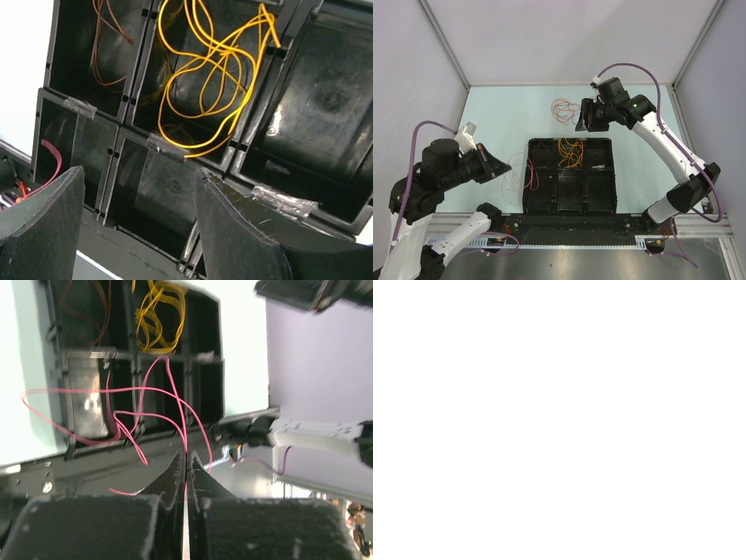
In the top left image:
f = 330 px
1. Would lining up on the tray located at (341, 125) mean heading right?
Yes.
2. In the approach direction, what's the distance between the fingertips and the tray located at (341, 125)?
Approx. 0.136 m.
